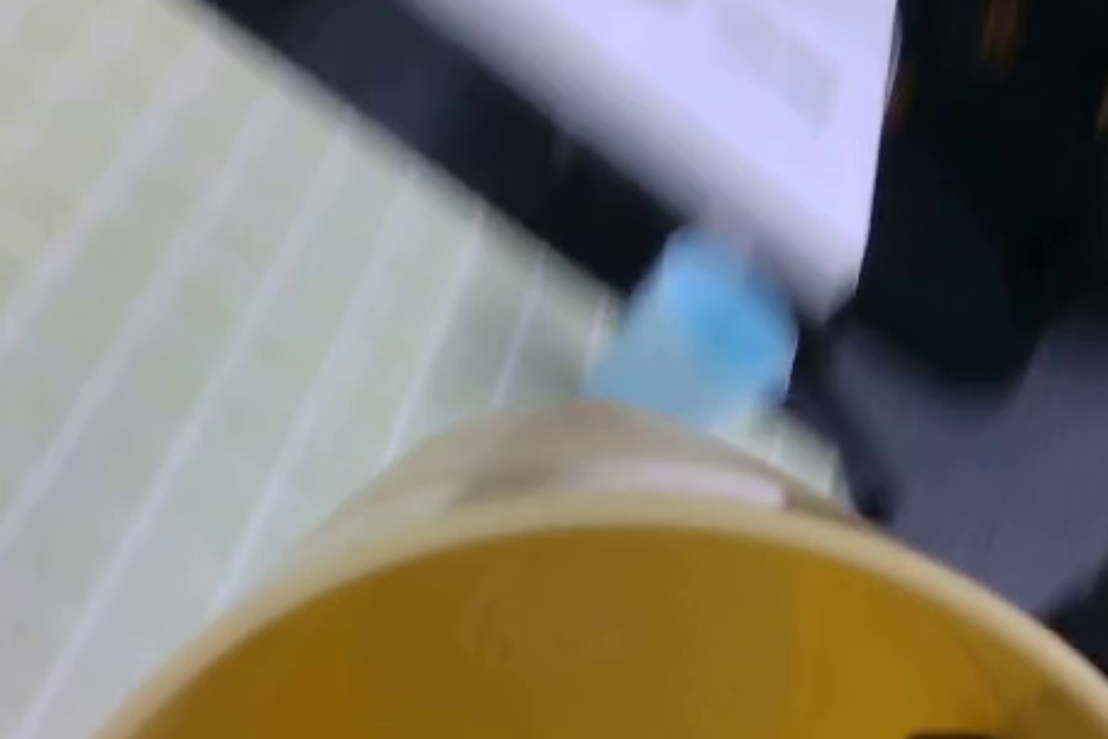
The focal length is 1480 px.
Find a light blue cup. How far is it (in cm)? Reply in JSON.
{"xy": [700, 356], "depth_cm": 73.0}
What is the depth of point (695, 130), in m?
1.069
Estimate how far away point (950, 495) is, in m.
2.911
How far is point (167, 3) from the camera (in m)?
0.843
